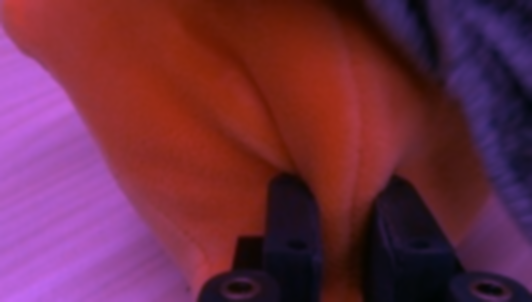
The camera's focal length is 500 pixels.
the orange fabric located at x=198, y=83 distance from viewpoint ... 0.095 m.
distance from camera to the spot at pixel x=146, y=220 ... 0.134 m.
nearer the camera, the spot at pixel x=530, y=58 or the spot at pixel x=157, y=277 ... The spot at pixel x=530, y=58.
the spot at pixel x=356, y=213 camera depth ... 0.092 m.
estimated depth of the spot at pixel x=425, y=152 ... 0.101 m.
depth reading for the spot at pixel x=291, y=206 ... 0.087 m.
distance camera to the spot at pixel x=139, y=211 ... 0.129 m.
